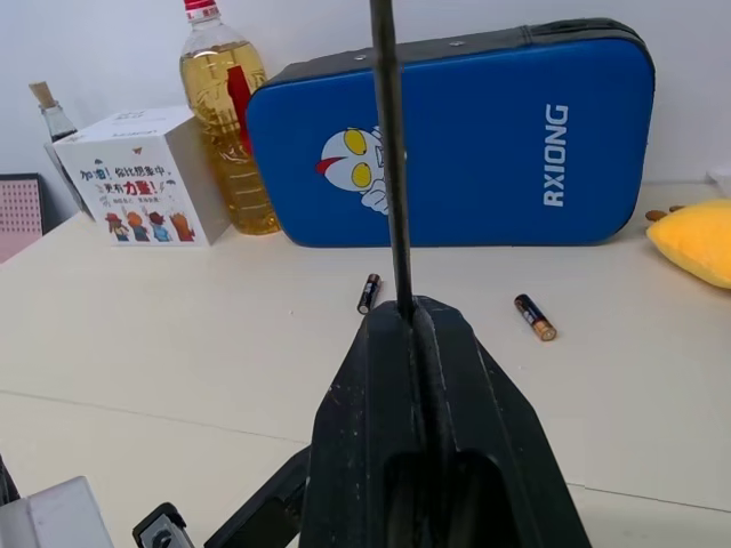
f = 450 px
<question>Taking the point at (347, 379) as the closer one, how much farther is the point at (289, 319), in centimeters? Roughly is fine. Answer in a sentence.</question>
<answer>My estimate is 38 cm.</answer>
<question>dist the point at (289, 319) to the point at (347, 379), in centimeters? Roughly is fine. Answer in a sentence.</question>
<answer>It's about 38 cm.</answer>
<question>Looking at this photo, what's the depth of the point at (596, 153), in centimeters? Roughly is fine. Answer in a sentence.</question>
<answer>The point at (596, 153) sits about 40 cm away.</answer>
